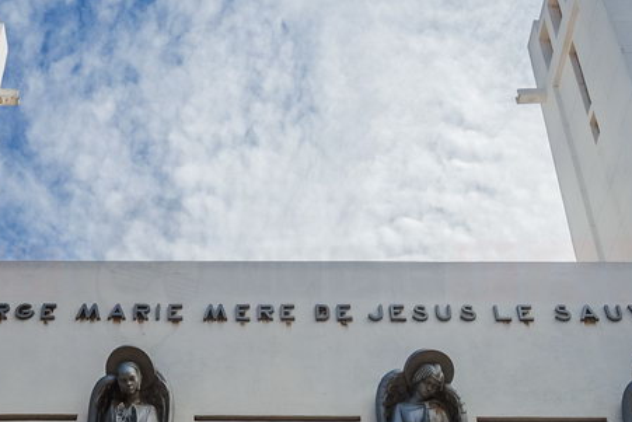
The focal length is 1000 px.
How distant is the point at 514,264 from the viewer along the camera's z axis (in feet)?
48.3

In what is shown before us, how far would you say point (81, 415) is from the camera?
12.4 metres

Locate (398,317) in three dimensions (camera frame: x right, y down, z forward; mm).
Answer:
(1132, 1477, 13933)

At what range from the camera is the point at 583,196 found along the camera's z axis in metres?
25.1

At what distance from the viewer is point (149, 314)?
13.7 metres

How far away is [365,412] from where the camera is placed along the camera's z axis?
41.7 ft

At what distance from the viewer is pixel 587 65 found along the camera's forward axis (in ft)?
82.2

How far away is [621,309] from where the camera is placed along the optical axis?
14.2 meters

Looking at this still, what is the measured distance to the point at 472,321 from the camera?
45.7 feet

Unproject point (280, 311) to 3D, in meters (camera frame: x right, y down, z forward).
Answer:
(-0.49, 1.40, 13.87)

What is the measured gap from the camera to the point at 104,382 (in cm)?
1230

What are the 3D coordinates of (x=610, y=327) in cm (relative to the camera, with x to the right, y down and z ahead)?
(397, 159, 1394)
